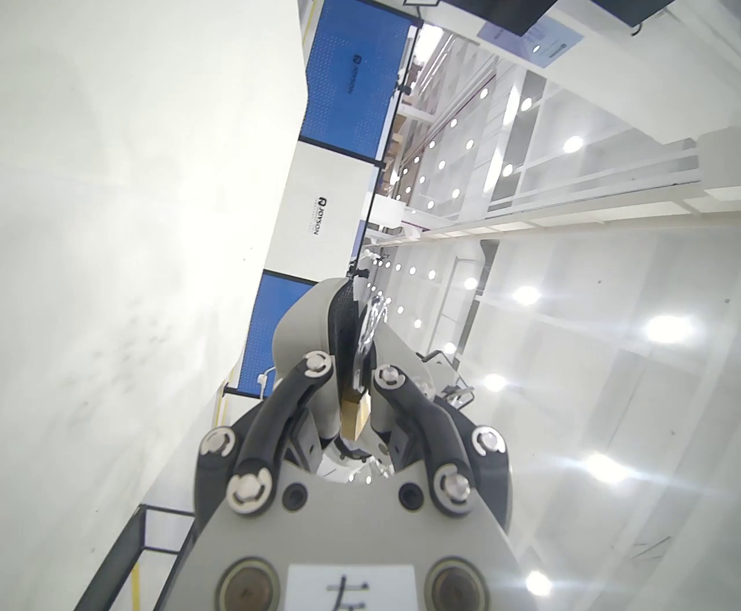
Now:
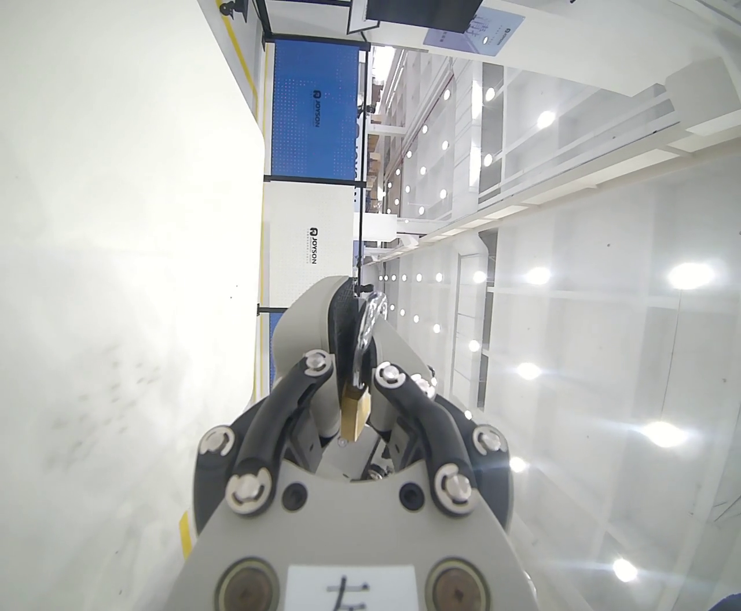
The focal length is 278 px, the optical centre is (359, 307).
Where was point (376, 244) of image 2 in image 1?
[378, 228]
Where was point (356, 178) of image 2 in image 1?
[376, 157]
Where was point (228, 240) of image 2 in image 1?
[255, 201]
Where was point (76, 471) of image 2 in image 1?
[78, 431]
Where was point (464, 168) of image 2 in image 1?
[483, 172]
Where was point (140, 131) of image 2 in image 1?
[207, 67]
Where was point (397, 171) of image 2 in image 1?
[416, 159]
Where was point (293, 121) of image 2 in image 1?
[325, 81]
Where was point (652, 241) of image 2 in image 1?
[641, 288]
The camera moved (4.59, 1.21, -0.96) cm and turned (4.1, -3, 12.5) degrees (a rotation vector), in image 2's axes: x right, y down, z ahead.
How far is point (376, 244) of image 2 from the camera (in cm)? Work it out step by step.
Same point in image 1: (378, 228)
Lens distortion: small
Without the rotation = (378, 228) rotated by (-4.1, 3, -12.5) degrees = (377, 245)
Shift in x = 377 - 376 = 1 px, too small to triangulate
Depth by eye ~ 1125.8 cm
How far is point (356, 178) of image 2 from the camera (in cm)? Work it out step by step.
Same point in image 1: (376, 157)
Lens distortion: small
Without the rotation = (376, 157) rotated by (-4.1, 3, -12.5) degrees = (360, 180)
Shift in x = 360 - 356 = 4 px, too small to triangulate
Depth by eye ~ 291.0 cm
